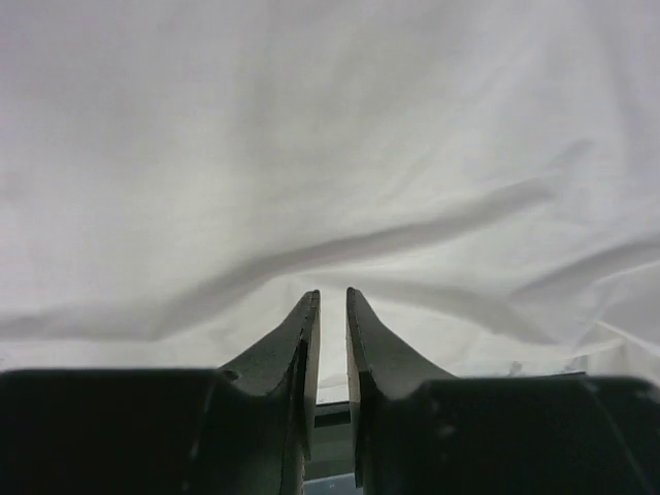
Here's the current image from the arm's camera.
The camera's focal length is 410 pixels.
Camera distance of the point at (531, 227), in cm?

approx. 26.0 cm

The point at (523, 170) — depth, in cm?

approx. 22.7 cm

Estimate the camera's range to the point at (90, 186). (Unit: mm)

approx. 177 mm

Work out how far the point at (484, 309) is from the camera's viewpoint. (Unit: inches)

approx. 12.2 in

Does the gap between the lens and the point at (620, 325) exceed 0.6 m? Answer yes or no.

no

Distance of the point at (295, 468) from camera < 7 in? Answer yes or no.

yes

